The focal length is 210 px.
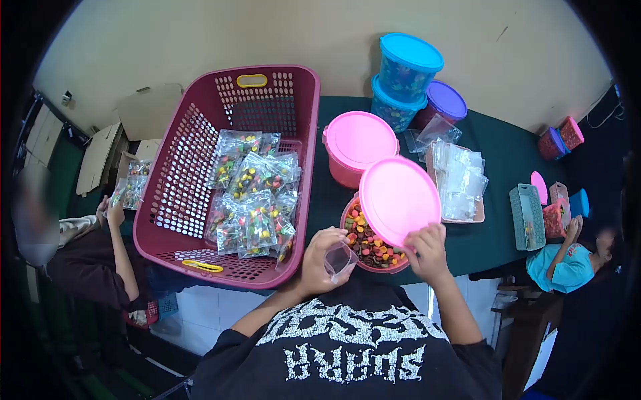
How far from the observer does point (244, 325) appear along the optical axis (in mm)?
351

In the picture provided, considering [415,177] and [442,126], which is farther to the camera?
[442,126]

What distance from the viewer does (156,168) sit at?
1.347 ft

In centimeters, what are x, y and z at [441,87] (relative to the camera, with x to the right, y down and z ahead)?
(49.9, -49.2, 65.7)

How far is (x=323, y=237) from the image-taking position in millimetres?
325

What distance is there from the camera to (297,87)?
0.541m

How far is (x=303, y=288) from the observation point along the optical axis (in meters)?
0.348

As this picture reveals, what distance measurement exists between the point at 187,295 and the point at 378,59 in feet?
6.883

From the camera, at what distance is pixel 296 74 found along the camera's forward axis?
19.48 inches

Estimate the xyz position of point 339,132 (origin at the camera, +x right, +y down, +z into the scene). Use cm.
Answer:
(4.7, -20.6, 57.6)

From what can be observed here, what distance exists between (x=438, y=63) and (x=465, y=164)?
395 millimetres

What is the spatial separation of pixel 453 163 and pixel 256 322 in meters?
0.784

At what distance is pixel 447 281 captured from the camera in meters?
0.332

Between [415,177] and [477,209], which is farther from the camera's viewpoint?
[477,209]

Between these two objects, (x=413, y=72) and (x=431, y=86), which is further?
(x=431, y=86)

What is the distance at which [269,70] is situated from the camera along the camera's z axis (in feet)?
1.601

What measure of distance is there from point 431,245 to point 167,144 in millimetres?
697

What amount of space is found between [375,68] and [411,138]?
1.081ft

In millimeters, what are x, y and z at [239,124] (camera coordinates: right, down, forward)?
(-322, -301, 693)

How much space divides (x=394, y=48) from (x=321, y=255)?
1.998 feet

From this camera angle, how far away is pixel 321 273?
32.6 centimetres
